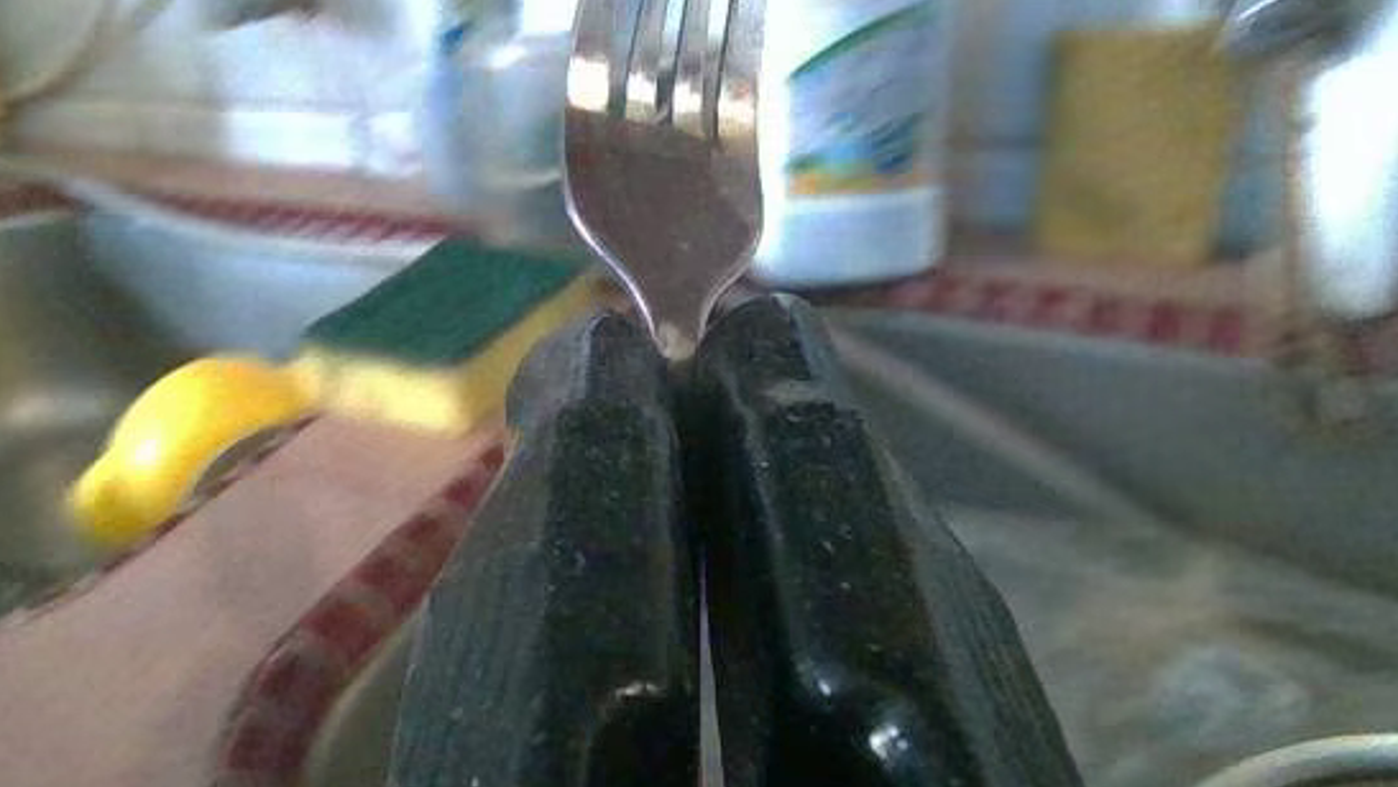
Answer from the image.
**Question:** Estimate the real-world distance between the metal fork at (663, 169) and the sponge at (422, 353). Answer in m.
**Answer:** 0.217 metres

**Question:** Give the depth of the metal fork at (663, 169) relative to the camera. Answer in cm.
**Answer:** 11.6 centimetres

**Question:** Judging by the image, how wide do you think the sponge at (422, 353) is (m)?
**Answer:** 0.098 metres

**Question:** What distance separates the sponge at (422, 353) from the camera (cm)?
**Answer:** 32.2 centimetres

